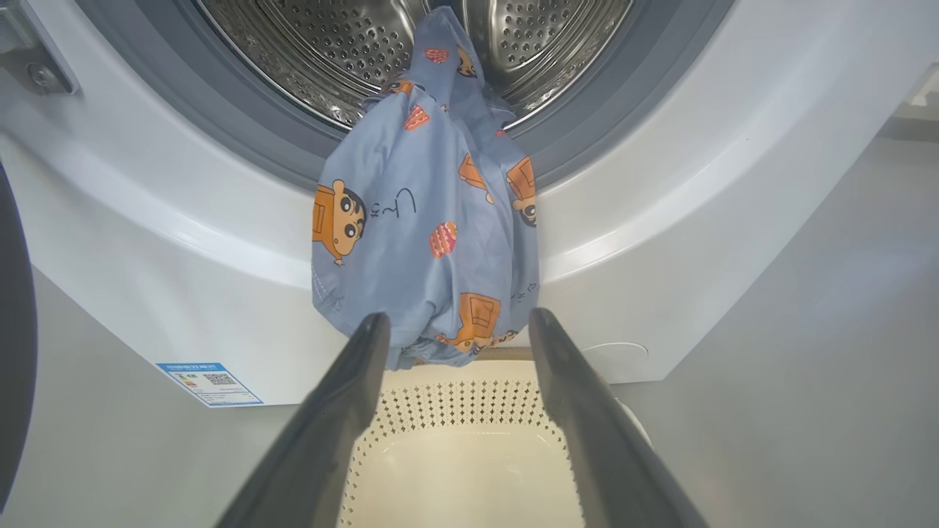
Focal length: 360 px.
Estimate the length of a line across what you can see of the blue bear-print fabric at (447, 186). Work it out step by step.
Actual span ~ 13.9 cm
Opposite edges: (316, 192), (535, 183)
Span in the image = sqrt((535 - 316)**2 + (192 - 183)**2) = 219 px
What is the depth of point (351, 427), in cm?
7.3
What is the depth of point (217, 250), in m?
0.253
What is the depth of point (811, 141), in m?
0.208
